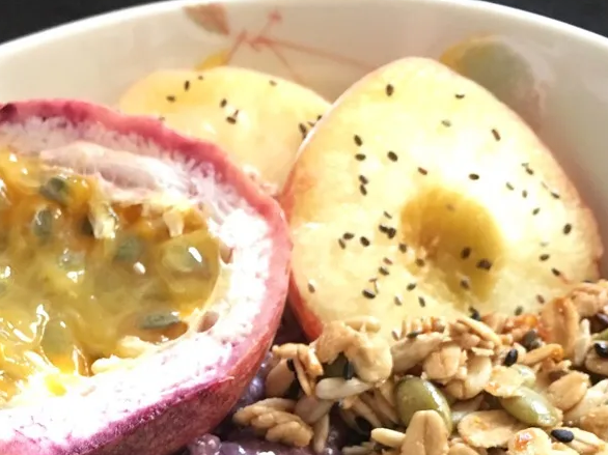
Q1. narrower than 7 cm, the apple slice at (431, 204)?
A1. yes

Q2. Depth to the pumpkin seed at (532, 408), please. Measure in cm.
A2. 22 cm

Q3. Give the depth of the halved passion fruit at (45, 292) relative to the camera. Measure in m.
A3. 0.22 m

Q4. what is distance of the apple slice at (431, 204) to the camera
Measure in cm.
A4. 25 cm

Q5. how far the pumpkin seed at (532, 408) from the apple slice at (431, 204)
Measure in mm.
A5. 43 mm

